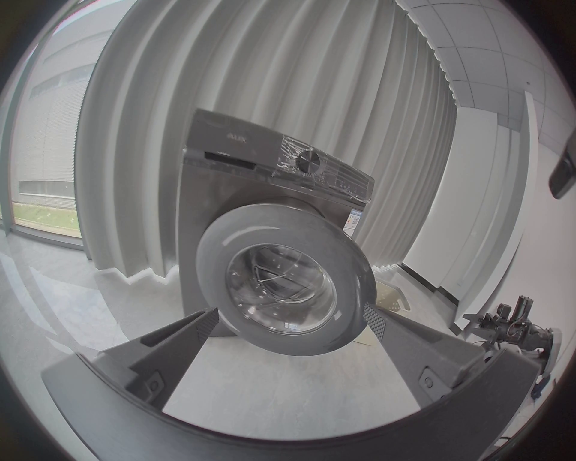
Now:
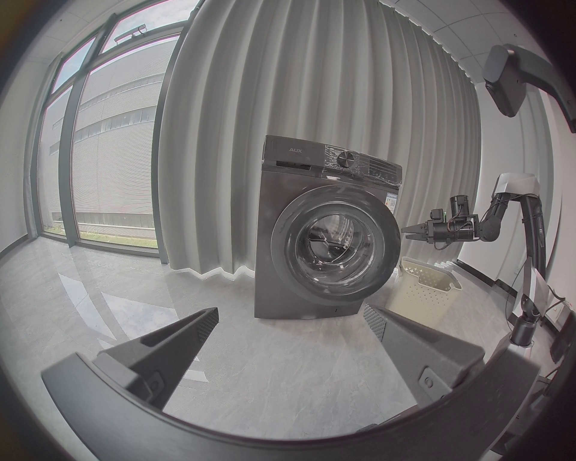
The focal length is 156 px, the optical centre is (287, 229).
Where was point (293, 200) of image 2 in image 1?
[227, 210]
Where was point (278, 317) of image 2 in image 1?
[215, 335]
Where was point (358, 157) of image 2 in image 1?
[326, 161]
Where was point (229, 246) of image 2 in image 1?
[157, 246]
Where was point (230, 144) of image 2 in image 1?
[164, 116]
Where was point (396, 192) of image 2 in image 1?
[362, 209]
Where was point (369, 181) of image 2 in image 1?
[333, 194]
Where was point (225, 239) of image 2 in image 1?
[153, 236]
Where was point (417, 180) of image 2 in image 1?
[379, 187]
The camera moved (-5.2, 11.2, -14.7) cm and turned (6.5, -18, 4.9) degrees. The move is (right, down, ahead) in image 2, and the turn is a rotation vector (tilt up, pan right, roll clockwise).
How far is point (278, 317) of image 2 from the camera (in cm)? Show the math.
In image 1: (215, 335)
Lens distortion: too large to triangulate
Estimated depth ≈ 74.1 cm
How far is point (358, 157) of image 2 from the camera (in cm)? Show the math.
In image 1: (326, 161)
Lens distortion: too large to triangulate
Estimated depth ≈ 52.4 cm
